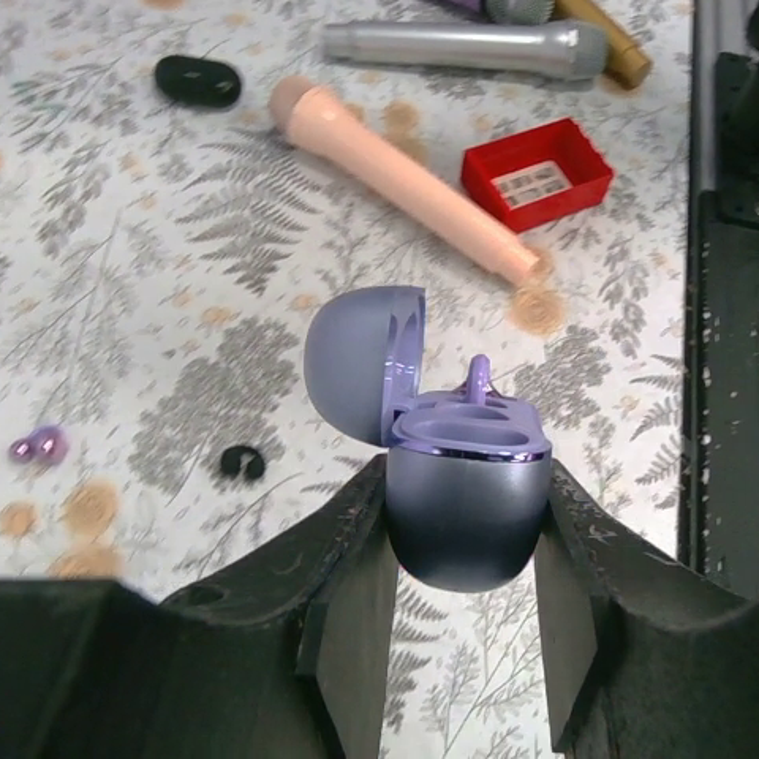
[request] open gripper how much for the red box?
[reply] 10.7 centimeters
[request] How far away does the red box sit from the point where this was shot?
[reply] 54.0 centimeters
